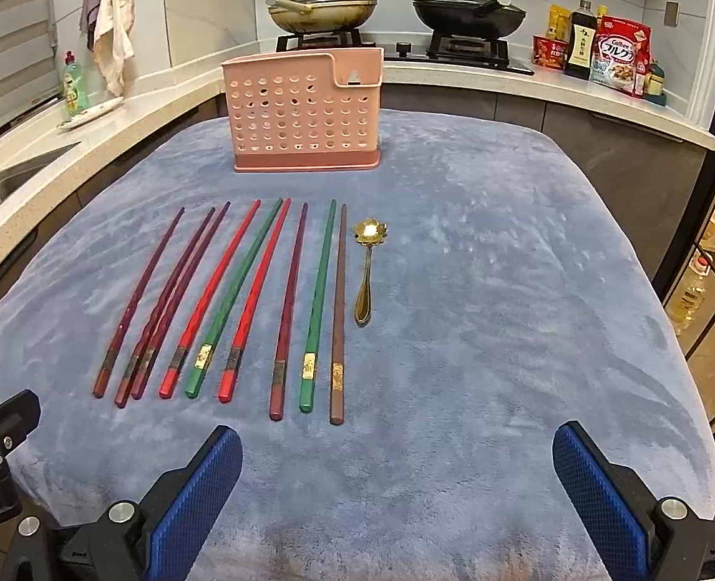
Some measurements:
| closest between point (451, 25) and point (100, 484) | point (100, 484) |
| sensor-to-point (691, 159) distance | 72.0 centimeters |
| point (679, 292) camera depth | 102.7 centimeters |
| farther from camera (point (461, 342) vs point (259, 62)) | point (259, 62) |
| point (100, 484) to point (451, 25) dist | 115.1 centimeters |
